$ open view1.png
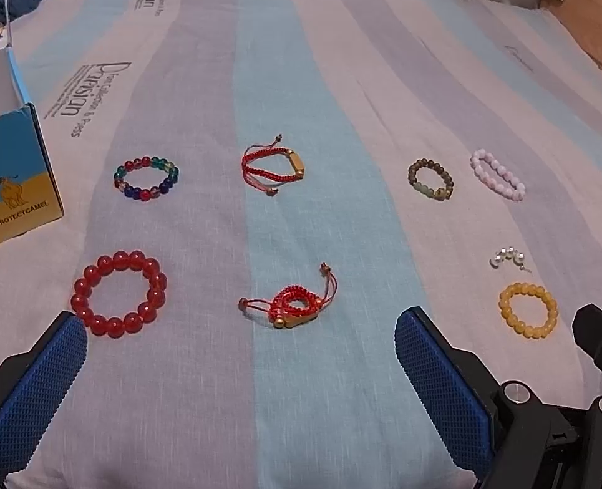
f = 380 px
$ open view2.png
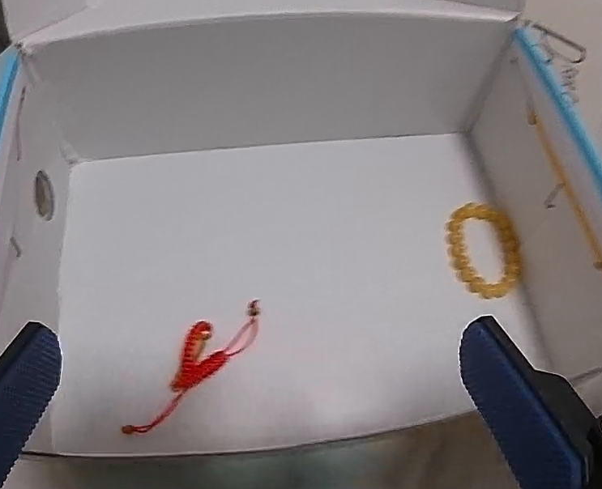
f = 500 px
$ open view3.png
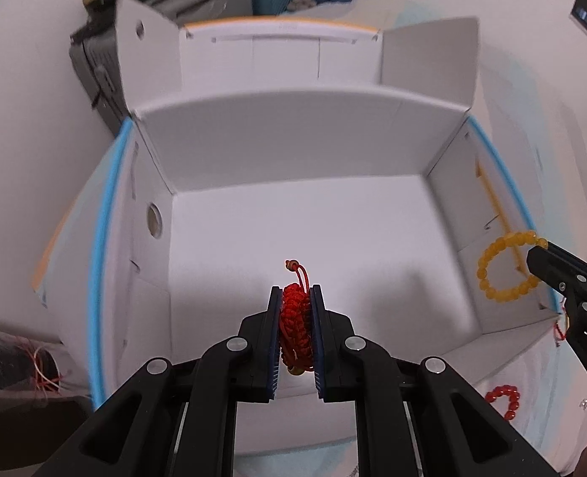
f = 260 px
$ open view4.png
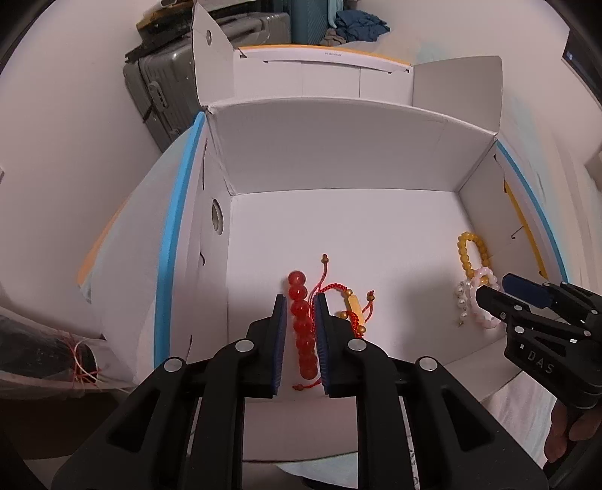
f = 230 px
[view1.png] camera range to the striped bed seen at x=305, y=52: 65.6 centimeters
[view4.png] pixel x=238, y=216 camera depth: 25.2 centimeters
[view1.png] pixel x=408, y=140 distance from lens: 46.7 centimeters
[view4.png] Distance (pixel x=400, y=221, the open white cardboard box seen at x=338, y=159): 10.4 centimeters
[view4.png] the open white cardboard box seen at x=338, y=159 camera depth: 23.2 centimeters
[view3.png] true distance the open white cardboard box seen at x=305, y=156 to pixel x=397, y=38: 29.1 centimeters
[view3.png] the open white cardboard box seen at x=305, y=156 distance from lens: 26.0 centimeters
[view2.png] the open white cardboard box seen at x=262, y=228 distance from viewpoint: 34.7 centimeters
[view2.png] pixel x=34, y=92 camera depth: 28.1 centimeters
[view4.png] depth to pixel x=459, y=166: 24.2 centimeters
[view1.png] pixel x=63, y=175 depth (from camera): 34.3 centimeters
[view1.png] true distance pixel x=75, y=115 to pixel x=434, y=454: 54.5 centimeters
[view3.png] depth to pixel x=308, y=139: 23.8 centimeters
